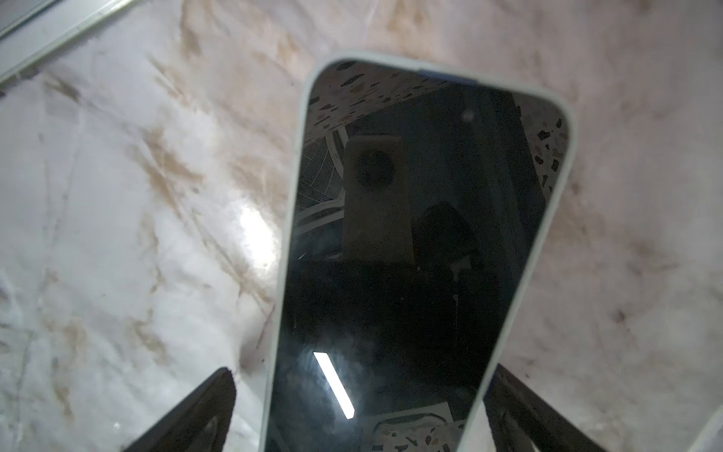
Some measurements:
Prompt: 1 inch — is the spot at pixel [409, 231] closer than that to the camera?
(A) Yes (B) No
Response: B

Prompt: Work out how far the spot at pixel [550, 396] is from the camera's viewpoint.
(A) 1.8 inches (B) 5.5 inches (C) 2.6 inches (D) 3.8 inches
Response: D

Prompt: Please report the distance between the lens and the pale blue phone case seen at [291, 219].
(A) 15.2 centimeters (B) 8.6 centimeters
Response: B

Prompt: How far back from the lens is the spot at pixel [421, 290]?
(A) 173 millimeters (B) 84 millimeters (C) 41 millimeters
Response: B

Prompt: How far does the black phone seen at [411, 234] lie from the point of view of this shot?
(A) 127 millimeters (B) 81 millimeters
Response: B

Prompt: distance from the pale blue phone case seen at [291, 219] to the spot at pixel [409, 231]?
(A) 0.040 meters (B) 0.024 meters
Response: A

